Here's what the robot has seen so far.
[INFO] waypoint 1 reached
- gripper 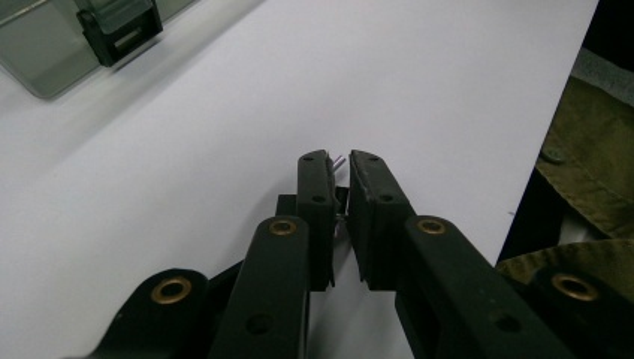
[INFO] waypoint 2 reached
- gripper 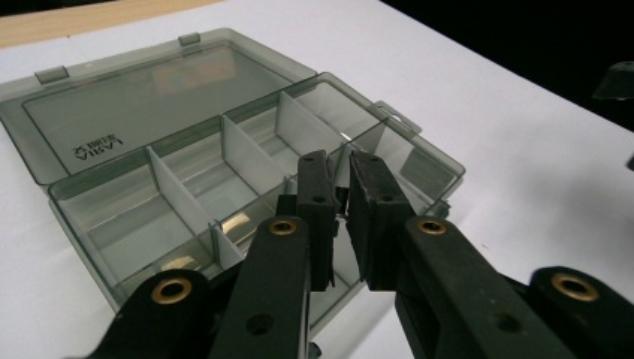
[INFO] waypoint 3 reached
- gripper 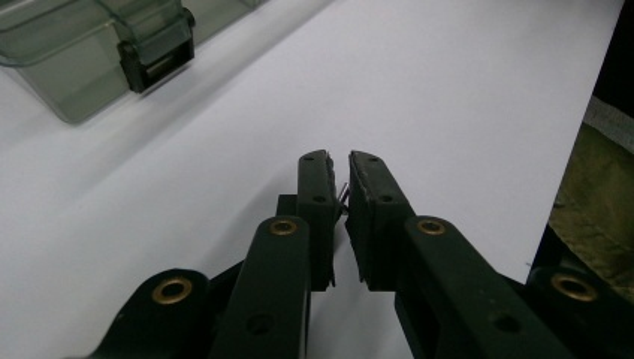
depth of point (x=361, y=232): 8.6 cm
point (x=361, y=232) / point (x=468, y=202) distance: 7.1 cm
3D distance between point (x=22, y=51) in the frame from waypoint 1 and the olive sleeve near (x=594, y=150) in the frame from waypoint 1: 29.2 cm
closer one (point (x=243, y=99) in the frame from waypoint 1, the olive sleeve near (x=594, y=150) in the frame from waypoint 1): point (x=243, y=99) in the frame from waypoint 1
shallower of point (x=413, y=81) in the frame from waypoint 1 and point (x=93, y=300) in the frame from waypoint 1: point (x=93, y=300) in the frame from waypoint 1
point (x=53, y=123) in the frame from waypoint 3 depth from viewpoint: 11.4 cm
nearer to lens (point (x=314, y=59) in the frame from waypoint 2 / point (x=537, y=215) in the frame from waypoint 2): point (x=537, y=215) in the frame from waypoint 2
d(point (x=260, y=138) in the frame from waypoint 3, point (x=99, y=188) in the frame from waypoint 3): 5.8 cm
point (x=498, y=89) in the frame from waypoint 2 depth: 37.8 cm
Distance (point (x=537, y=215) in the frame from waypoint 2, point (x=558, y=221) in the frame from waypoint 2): 1.7 cm
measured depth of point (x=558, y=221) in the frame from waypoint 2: 25.3 cm
